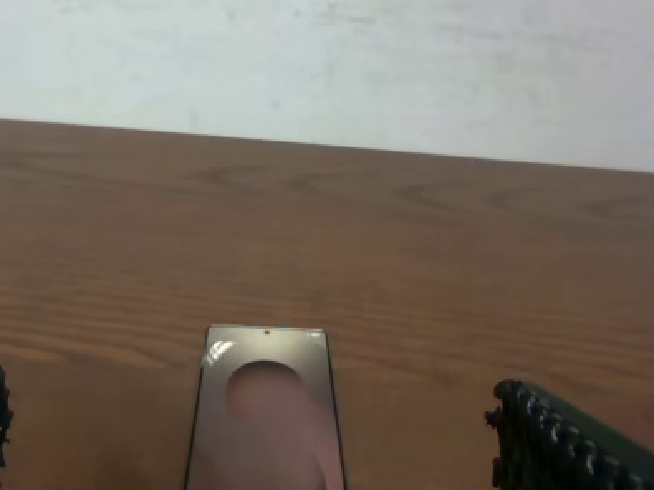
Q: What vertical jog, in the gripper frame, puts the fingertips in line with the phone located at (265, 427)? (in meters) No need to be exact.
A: down by 0.15
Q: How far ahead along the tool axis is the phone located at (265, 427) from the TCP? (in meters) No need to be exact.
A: 0.14
